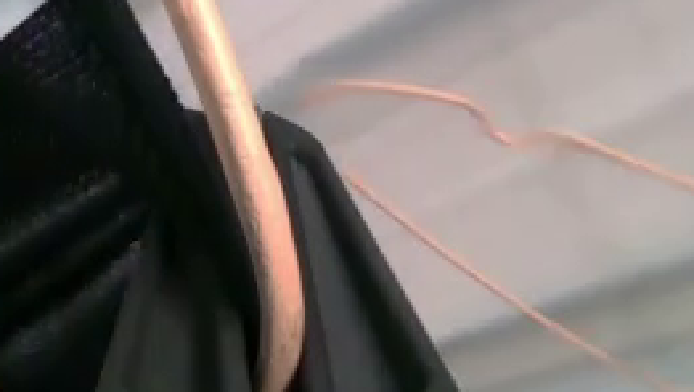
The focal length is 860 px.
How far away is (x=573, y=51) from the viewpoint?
116.8 cm

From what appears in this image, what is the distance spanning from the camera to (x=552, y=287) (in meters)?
1.200

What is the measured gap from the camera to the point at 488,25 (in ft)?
4.004

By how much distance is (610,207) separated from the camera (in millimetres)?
1156

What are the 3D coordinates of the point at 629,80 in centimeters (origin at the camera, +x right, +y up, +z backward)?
(33.3, 14.2, -113.3)

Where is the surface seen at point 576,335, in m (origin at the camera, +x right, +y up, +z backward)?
(0.279, -0.175, -1.174)

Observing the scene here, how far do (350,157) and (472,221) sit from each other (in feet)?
0.687

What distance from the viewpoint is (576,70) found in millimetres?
1168

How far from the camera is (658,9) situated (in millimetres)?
1105

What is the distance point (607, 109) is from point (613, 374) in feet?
1.074

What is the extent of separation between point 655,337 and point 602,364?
74mm

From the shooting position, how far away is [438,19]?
4.123ft

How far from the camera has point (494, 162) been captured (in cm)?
125.7

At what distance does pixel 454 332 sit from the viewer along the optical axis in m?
1.270

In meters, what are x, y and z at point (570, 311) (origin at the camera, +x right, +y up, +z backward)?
(0.275, -0.146, -1.180)
